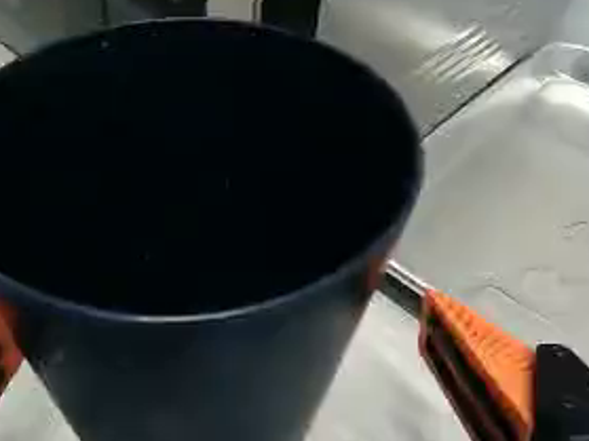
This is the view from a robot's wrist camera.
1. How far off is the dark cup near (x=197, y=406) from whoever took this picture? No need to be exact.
It's about 8 cm away.
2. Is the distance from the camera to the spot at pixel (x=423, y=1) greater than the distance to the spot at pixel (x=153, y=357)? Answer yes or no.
Yes.
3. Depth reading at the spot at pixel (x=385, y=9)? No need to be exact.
20 cm, roughly.
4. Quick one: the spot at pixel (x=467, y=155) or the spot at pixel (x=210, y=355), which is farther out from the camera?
The more distant is the spot at pixel (x=467, y=155).
